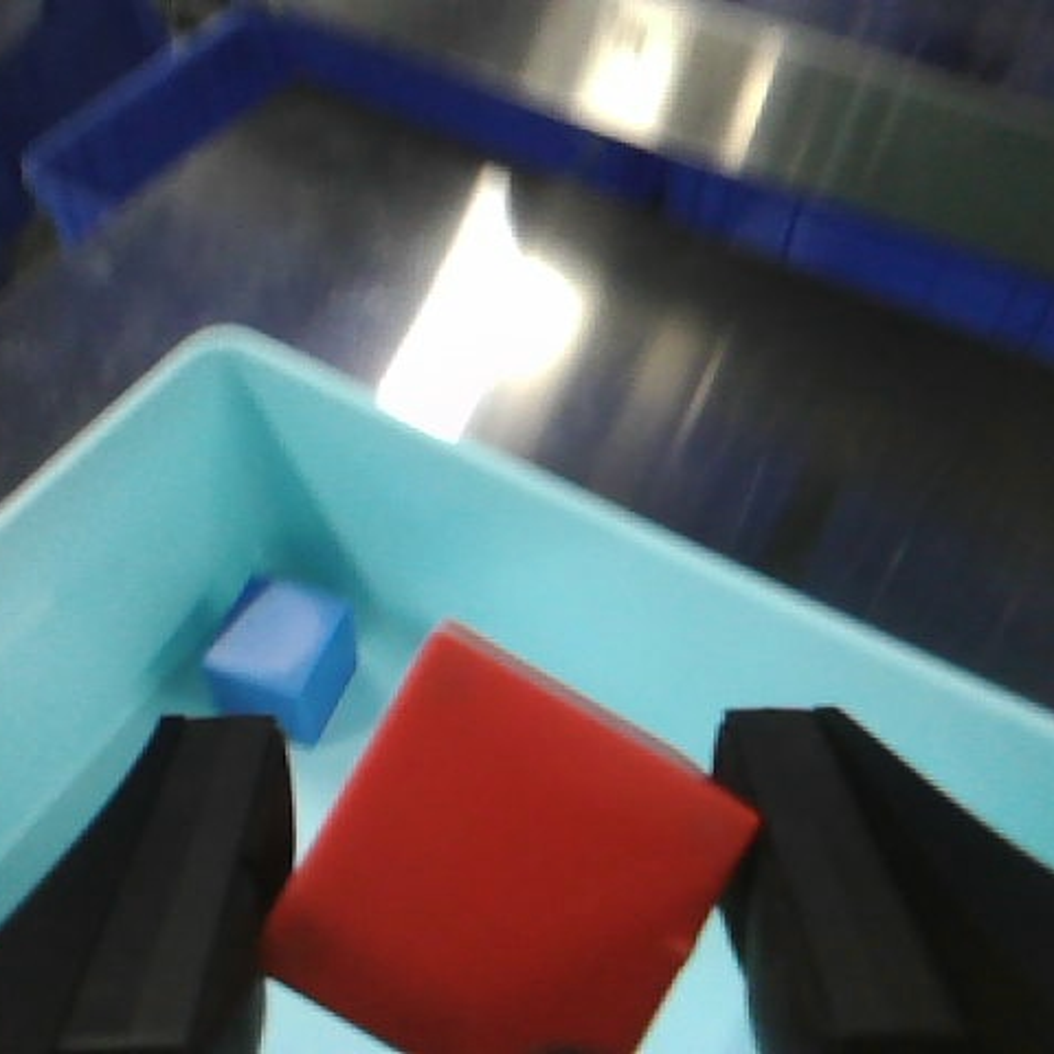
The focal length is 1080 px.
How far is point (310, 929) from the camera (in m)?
0.102
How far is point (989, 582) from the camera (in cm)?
39.1
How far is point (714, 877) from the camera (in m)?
0.100
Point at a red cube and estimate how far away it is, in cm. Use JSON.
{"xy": [510, 879], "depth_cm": 10.3}
